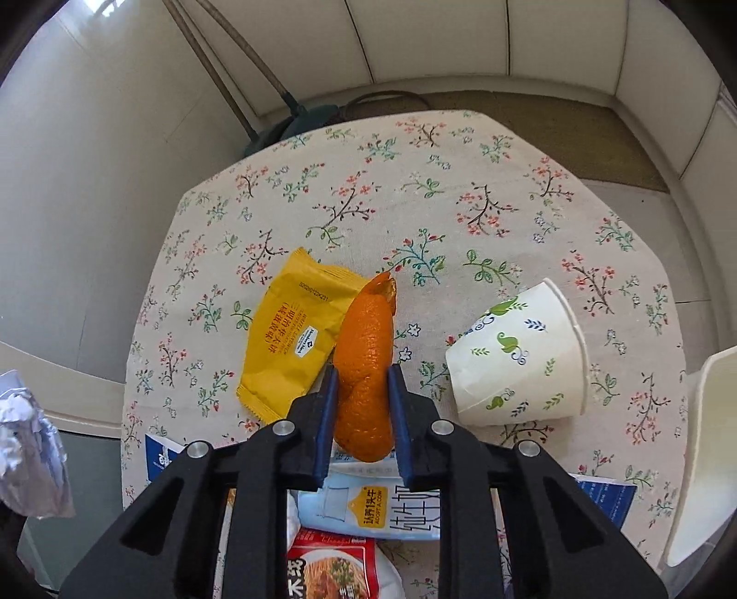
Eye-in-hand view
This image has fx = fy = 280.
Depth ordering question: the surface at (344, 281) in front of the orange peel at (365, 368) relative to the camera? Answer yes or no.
no
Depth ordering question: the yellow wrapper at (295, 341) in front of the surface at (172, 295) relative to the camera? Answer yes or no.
yes
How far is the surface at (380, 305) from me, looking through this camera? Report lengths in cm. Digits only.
16
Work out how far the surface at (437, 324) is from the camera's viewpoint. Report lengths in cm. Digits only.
19
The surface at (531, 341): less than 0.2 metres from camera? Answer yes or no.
yes
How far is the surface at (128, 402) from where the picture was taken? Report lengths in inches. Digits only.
10
